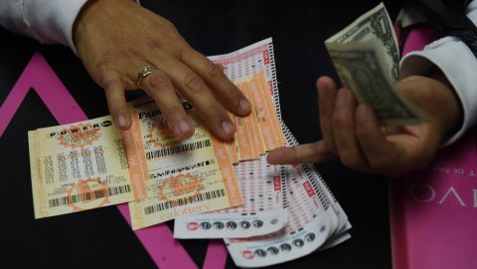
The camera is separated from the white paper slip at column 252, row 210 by 53.7 centimetres.
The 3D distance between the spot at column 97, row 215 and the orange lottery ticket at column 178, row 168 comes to 7.2 centimetres.
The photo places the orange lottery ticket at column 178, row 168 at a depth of 56.0 centimetres.
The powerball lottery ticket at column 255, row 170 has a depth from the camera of 55.8 centimetres.
